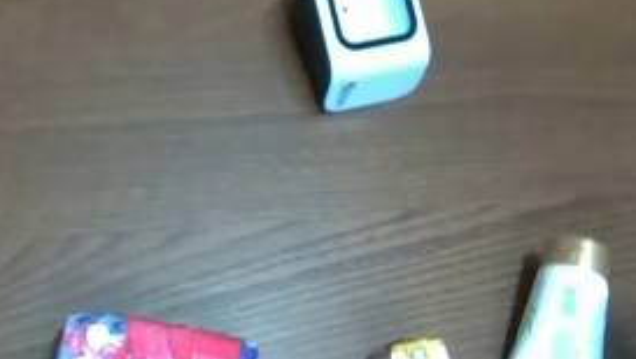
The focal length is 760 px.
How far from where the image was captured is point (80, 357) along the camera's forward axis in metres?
0.464

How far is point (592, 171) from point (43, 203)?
1.532 ft

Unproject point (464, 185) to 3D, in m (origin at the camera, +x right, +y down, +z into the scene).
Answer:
(0.120, 0.003, 0.650)

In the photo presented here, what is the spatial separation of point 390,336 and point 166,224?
187mm

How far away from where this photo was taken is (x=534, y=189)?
668 mm

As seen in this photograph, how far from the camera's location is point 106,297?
0.538 metres

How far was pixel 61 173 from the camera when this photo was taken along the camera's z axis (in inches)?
22.13

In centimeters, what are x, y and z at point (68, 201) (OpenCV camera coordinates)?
(-18.7, 1.7, 55.5)

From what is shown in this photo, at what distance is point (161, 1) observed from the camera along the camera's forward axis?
0.642m

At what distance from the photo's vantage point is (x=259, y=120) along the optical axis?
0.624 metres

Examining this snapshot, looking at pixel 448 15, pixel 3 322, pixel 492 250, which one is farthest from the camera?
pixel 448 15

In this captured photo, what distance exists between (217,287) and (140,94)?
169 mm

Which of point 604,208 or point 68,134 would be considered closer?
point 68,134

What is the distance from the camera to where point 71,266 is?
53.9 cm

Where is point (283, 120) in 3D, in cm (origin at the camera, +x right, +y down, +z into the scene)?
(-3.0, -5.0, 62.9)

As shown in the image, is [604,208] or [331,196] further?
[604,208]

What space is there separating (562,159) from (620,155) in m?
0.060

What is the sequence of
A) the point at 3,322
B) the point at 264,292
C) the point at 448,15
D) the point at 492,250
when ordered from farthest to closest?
the point at 448,15 > the point at 492,250 > the point at 264,292 > the point at 3,322

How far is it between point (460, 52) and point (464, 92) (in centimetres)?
4.2

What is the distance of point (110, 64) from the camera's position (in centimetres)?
60.6

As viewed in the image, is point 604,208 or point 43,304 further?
point 604,208

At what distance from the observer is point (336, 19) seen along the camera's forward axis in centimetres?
59.1

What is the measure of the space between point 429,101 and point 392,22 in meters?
0.096
